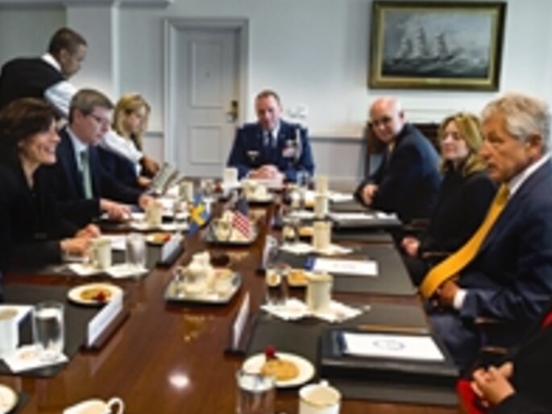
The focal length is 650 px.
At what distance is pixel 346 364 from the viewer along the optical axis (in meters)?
1.30

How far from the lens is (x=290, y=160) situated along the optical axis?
182 inches

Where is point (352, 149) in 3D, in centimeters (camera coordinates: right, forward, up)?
(91, 781, 69)

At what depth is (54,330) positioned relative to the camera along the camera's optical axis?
1.31 m

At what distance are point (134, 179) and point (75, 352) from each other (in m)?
2.60

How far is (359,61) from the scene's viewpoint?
302 inches

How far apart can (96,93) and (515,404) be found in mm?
2231

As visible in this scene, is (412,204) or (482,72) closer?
(412,204)

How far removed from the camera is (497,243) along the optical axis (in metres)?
2.14

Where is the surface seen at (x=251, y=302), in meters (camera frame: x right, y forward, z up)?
(-0.07, 1.72, -0.25)

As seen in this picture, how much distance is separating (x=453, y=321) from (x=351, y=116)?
5.76m

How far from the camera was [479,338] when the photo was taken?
213cm

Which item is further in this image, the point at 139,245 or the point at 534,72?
the point at 534,72

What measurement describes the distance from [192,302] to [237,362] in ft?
1.24

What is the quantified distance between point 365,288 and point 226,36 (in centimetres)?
645

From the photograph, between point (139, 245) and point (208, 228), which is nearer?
point (139, 245)

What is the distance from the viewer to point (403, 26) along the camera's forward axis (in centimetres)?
750

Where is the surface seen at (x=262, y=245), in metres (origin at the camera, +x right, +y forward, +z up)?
(-0.05, 2.42, -0.14)

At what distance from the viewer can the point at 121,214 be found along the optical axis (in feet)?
9.22

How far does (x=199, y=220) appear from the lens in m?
2.72

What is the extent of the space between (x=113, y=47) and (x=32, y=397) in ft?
22.9

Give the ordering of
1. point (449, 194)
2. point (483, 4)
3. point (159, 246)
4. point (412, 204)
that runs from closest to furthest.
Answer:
point (159, 246) → point (449, 194) → point (412, 204) → point (483, 4)

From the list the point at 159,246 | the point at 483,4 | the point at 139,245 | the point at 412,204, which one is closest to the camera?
the point at 139,245
